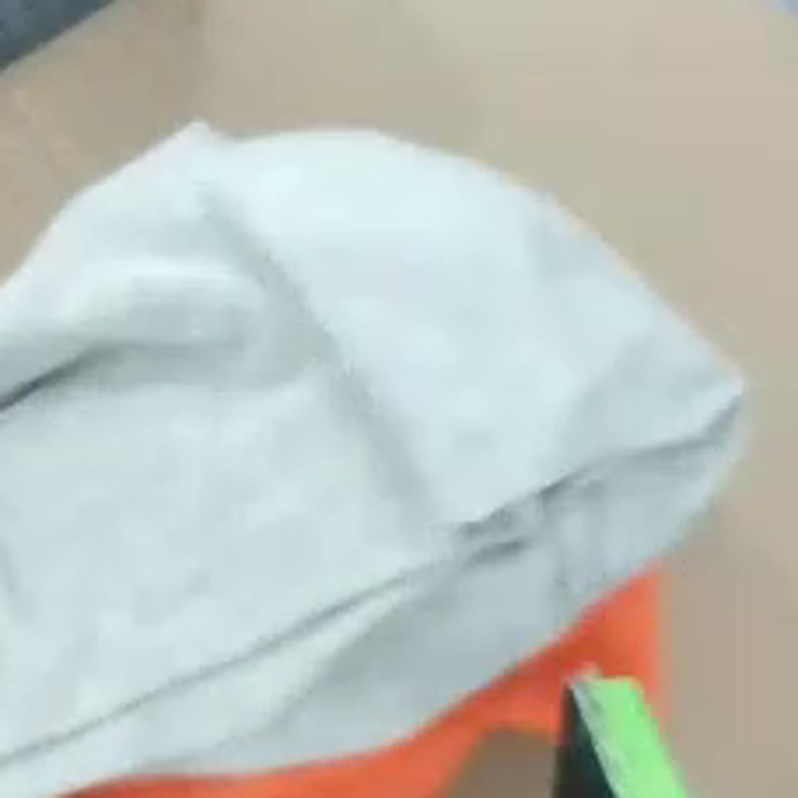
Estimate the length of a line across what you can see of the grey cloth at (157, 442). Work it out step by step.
Actual size ≈ 16.8 cm
Opposite edges: (21, 265), (388, 743)
Size in the image = sqrt((388 - 21)^2 + (743 - 265)^2) = 603 px
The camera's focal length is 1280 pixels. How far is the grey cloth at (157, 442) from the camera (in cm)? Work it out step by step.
Depth = focal length * actual size / size in the image = 1280 * 16.8 / 603 = 35.7 cm
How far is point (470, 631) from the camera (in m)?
0.319
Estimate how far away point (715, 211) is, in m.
0.437
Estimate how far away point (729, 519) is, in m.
0.404
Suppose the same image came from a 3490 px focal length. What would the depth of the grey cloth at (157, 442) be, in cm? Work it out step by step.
Depth = focal length * actual size / size in the image = 3490 * 16.8 / 603 = 97.2 cm
